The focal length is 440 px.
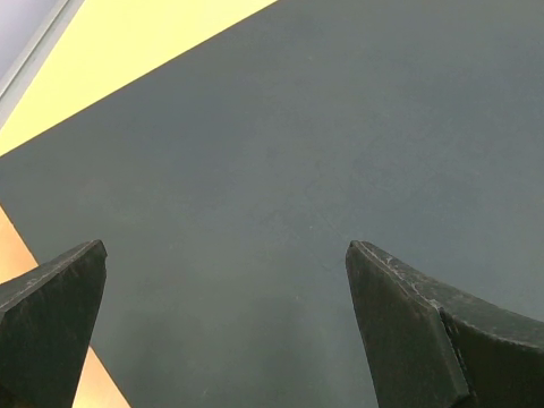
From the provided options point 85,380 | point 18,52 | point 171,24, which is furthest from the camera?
point 18,52

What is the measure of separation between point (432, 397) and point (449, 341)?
0.050 feet

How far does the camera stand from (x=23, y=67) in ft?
1.222

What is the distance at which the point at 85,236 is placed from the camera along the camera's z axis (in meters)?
0.212

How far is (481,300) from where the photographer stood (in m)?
0.095

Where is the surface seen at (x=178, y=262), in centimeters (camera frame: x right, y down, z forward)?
(-4.3, 2.7, 20.3)

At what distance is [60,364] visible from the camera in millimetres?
112

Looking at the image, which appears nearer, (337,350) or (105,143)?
(337,350)

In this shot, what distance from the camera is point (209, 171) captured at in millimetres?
231

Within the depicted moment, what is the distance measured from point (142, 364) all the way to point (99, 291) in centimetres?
5.1

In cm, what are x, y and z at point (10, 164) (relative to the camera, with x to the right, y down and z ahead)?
(-14.8, -2.2, 24.0)

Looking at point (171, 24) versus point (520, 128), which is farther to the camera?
point (171, 24)

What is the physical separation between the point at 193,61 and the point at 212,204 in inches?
4.39

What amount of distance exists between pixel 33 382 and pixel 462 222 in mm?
183

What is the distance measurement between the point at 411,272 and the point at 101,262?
98 mm

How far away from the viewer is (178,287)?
0.196 metres

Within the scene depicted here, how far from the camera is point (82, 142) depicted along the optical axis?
0.246m

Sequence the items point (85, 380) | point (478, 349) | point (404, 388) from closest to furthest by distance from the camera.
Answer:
1. point (478, 349)
2. point (404, 388)
3. point (85, 380)

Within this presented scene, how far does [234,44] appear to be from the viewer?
0.943 ft

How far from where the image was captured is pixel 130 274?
0.657 ft

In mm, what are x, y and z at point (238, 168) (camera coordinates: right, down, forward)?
(-18, -19, 231)

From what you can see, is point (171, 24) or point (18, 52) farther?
point (18, 52)

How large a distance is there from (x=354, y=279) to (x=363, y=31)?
0.652 ft
